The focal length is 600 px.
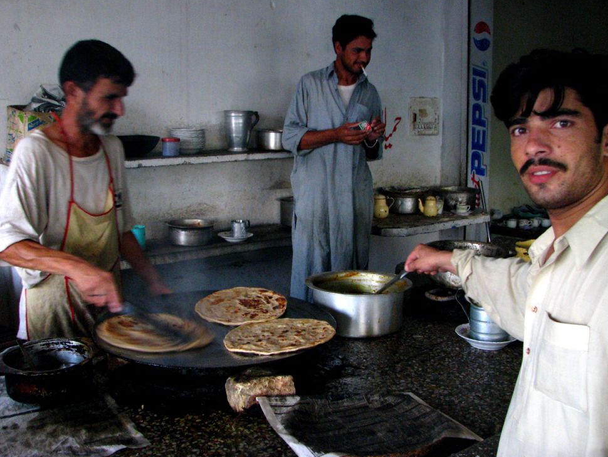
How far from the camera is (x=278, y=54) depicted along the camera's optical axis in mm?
4868

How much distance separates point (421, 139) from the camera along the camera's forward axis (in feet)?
19.1

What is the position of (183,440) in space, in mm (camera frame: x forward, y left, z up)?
(1640, 326, -576)

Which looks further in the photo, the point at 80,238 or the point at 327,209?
the point at 327,209

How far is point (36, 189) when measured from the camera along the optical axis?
2.14m

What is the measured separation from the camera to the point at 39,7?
150 inches

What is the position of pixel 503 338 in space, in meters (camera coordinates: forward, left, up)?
(2.31, -0.76, -0.42)

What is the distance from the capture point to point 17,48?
148 inches

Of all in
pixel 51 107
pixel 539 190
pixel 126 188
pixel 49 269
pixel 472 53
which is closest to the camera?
pixel 539 190

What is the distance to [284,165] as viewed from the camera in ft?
16.7

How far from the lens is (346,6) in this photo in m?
5.17

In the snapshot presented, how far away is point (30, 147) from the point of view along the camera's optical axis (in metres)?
2.14

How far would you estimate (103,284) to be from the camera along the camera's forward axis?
199 centimetres

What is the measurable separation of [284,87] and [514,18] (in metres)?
3.20

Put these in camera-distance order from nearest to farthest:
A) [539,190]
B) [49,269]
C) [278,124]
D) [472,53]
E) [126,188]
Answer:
1. [539,190]
2. [49,269]
3. [126,188]
4. [278,124]
5. [472,53]

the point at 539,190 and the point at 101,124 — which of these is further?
the point at 101,124

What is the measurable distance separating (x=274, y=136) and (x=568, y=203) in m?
3.36

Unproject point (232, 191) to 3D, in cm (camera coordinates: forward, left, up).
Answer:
(484, 58, 30)

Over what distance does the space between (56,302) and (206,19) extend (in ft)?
9.37

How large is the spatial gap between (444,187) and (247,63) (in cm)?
220

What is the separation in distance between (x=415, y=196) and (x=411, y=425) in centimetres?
359

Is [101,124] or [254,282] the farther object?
[254,282]

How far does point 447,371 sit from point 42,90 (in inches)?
117
